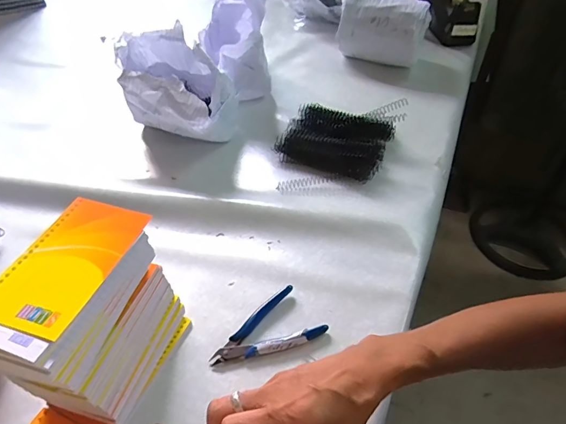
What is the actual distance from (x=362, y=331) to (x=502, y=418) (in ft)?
3.335

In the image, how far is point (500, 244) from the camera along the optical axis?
1.599 meters

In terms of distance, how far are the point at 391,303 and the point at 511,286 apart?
1.276m

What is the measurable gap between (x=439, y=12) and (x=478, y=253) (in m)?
0.998

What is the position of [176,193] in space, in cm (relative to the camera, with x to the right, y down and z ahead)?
(-15.4, -2.7, 59.4)

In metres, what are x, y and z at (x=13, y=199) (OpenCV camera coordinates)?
(-0.372, -0.017, 0.574)

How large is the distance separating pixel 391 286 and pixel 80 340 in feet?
1.096

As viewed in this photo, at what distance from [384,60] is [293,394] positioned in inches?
30.41

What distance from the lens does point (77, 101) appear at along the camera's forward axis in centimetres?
75.6

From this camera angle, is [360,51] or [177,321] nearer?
[177,321]

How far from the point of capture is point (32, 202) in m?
0.574

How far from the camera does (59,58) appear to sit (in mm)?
898

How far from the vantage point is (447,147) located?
668mm

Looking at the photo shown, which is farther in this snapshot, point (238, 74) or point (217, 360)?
point (238, 74)

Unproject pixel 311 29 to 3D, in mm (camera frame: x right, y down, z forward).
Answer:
(72, -457, 1014)

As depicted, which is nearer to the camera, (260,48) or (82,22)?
(260,48)

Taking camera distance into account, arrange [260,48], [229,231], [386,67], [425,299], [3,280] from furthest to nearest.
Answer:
[425,299] > [386,67] > [260,48] > [229,231] > [3,280]

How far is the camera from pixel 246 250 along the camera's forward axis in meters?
0.525

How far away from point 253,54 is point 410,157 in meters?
0.329

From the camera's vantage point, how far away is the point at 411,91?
2.665 feet

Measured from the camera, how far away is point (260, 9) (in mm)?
701

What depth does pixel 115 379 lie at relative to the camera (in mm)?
362

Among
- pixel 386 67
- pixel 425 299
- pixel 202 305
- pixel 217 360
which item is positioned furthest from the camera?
pixel 425 299
